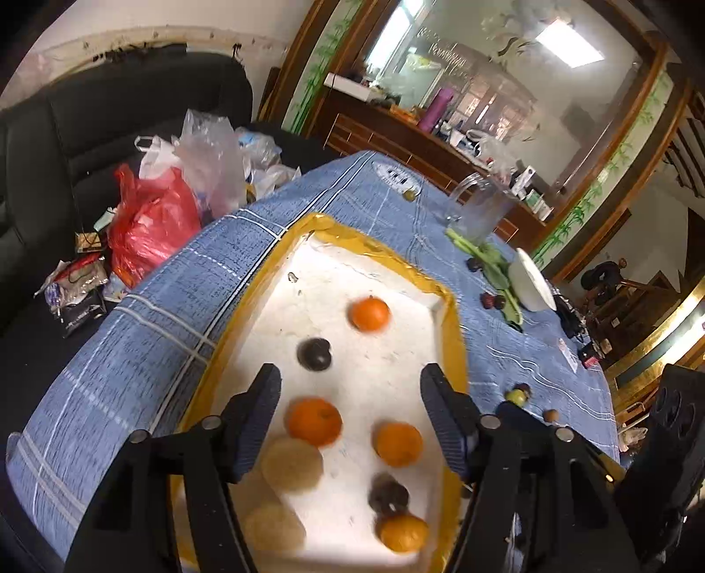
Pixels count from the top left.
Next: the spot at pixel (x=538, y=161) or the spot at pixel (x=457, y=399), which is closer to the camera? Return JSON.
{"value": "spot at pixel (x=457, y=399)"}
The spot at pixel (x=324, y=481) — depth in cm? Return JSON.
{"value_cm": 15.4}
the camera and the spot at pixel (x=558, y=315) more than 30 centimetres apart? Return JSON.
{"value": true}
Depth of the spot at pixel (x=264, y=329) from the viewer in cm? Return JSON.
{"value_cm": 20.9}
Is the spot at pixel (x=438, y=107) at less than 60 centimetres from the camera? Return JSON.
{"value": false}
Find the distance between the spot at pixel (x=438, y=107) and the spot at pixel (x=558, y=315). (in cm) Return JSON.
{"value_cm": 89.9}
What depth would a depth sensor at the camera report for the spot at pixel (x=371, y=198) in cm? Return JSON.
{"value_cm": 43.7}
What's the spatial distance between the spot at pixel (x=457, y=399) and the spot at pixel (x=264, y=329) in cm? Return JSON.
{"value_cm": 16.4}
